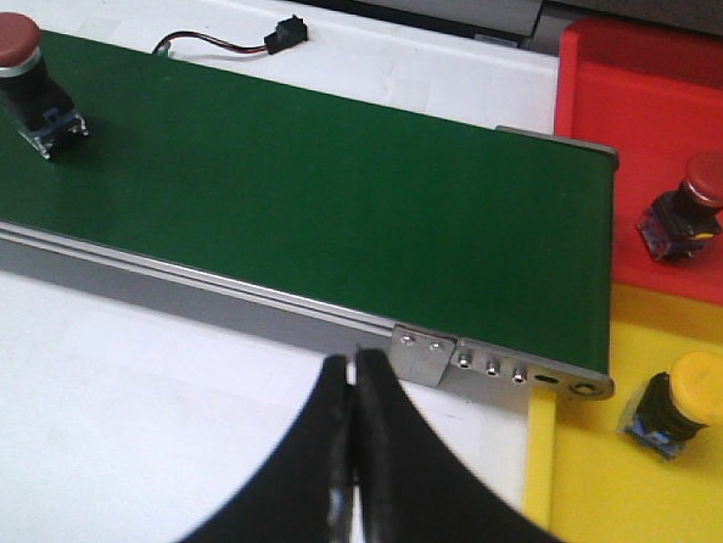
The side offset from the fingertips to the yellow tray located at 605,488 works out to 13.8 cm to the right.
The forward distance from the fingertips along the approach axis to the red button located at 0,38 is 20.9 cm.
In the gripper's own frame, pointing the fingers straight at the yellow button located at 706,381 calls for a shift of 17.0 cm to the right and 9.9 cm down.
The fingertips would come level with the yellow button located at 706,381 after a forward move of 15.5 cm.
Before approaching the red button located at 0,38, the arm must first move 17.4 cm to the left and 5.8 cm up.
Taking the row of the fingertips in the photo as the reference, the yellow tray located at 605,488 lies below it.
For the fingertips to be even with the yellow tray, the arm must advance 16.9 cm.
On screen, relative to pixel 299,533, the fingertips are higher.
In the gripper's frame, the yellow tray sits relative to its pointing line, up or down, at 17.8 cm down.
